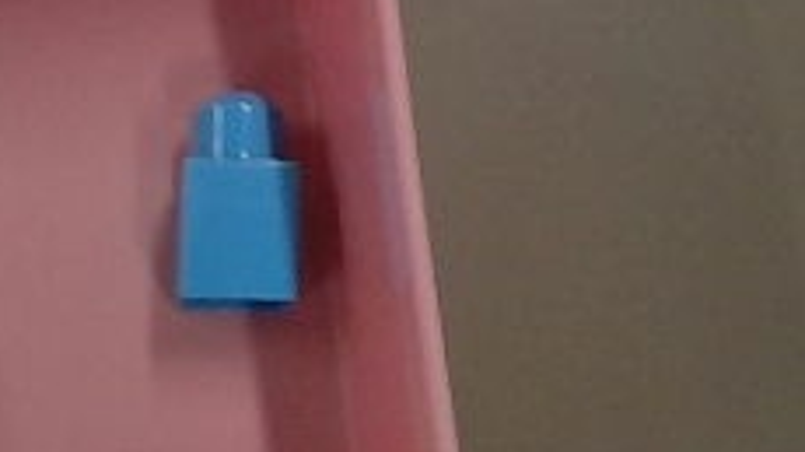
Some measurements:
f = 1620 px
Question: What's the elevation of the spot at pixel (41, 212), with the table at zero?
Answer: 0.0 cm

